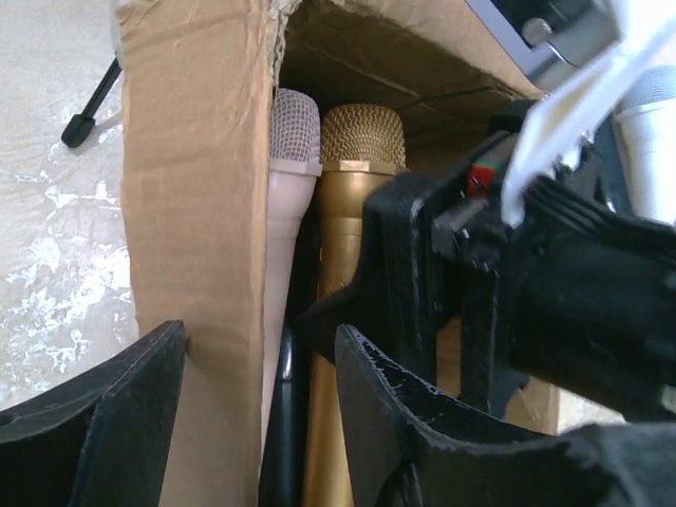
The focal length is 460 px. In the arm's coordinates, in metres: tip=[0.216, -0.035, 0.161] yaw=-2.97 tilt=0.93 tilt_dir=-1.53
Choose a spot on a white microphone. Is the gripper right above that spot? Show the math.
White microphone: pixel (663, 143)
Spot straight below the gripper: (260, 330)
Gap right in the picture ≈ 0.341 m
Gap up in the picture ≈ 0.132 m
Picture right, in the arm's axes = (cos(yaw), sin(yaw)) = (cos(-2.97), sin(-2.97)) = (-0.985, -0.171)
Picture up, in the arm's axes = (-sin(yaw), cos(yaw)) = (0.171, -0.985)
Move = gap right × picture right + gap up × picture up = 0.341 × (-0.985, -0.171) + 0.132 × (0.171, -0.985) = (-0.313, -0.188) m
Target = tip + move = (0.216, -0.035) + (-0.313, -0.188) = (-0.097, -0.223) m
Length of the move = √((-0.313)² + (-0.188)²) = 0.365 m
Lined up (within 0.02 m)? 0.365 ≥ 0.02, so no
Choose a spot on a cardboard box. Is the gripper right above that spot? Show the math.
Cardboard box: pixel (406, 55)
Spot straight below the gripper: (260, 330)
Gap right in the picture ≈ 0.063 m
Gap up in the picture ≈ 0.110 m
Picture right, in the arm's axes = (cos(yaw), sin(yaw)) = (cos(-2.97), sin(-2.97)) = (-0.985, -0.171)
Picture up, in the arm's axes = (-sin(yaw), cos(yaw)) = (0.171, -0.985)
Move = gap right × picture right + gap up × picture up = 0.063 × (-0.985, -0.171) + 0.110 × (0.171, -0.985) = (-0.043, -0.119) m
Target = tip + move = (0.216, -0.035) + (-0.043, -0.119) = (0.173, -0.154) m
Length of the move = √((-0.043)² + (-0.119)²) = 0.127 m
Lined up (within 0.02 m)? 0.127 ≥ 0.02, so no
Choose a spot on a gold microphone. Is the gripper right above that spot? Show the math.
Gold microphone: pixel (361, 132)
Spot straight below the gripper: (260, 330)
Gap right in the picture ≈ 0.056 m
Gap up in the picture ≈ 0.089 m
Picture right, in the arm's axes = (cos(yaw), sin(yaw)) = (cos(-2.97), sin(-2.97)) = (-0.985, -0.171)
Picture up, in the arm's axes = (-sin(yaw), cos(yaw)) = (0.171, -0.985)
Move = gap right × picture right + gap up × picture up = 0.056 × (-0.985, -0.171) + 0.089 × (0.171, -0.985) = (-0.040, -0.097) m
Target = tip + move = (0.216, -0.035) + (-0.040, -0.097) = (0.176, -0.132) m
Length of the move = √((-0.040)² + (-0.097)²) = 0.105 m
Lined up (within 0.02 m)? 0.105 ≥ 0.02, so no
